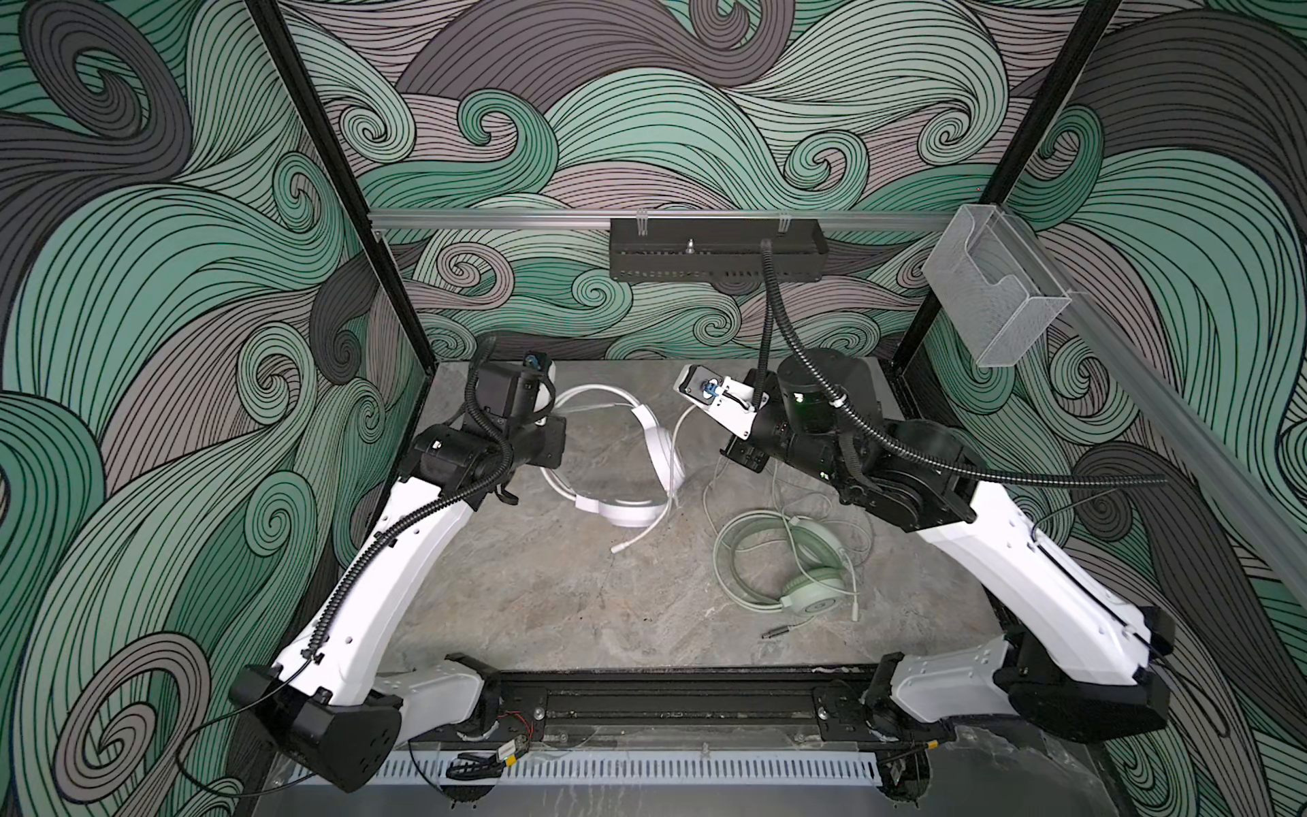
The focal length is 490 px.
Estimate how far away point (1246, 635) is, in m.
0.561
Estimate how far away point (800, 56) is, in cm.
79.5
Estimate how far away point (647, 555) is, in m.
0.919
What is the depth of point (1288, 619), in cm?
52.5
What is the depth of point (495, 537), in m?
0.945
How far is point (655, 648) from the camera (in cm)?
81.6
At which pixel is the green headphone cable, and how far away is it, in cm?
(721, 542), 93.1 cm
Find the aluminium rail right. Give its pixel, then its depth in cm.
(1181, 402), 62.4 cm
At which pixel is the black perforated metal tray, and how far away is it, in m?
(725, 250), 0.980 m
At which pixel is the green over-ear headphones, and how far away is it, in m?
(817, 588), 0.786 m
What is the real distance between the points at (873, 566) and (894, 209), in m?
0.697
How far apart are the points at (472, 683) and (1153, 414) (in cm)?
93.5
